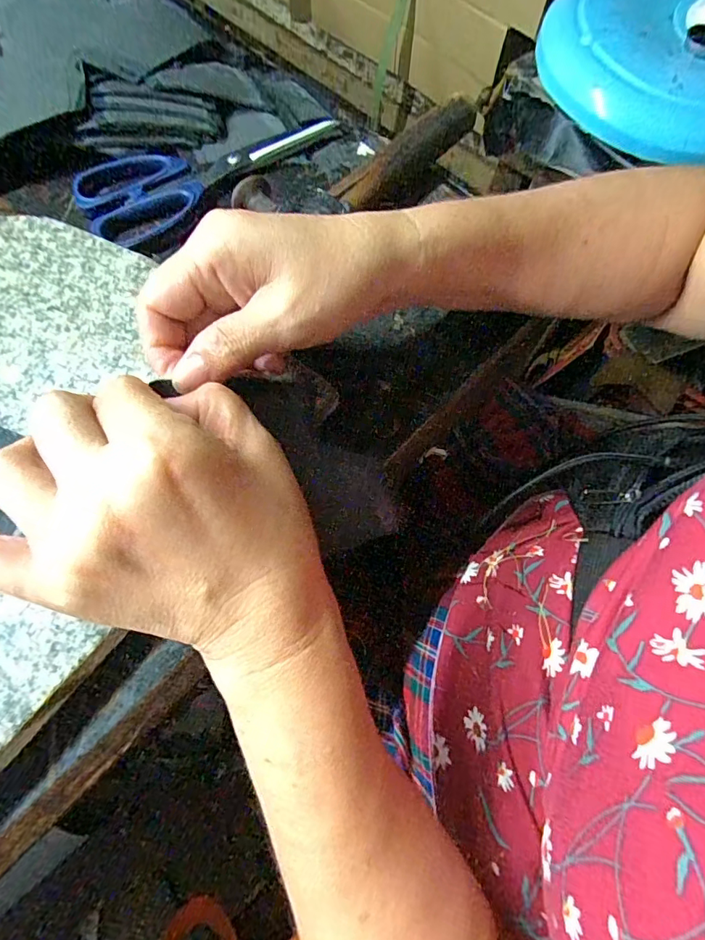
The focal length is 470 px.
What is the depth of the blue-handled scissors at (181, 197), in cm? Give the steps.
Edge pixels: (72, 185), (340, 133)
Actual size parallel to the image plane ≈ 19.6 cm
Size in pixels = √((340 - 72)² + (185 - 133)²) = 273 px
Depth = focal length × actual size / size in pixels = 470 × 19.6 / 273 = 33.7 cm
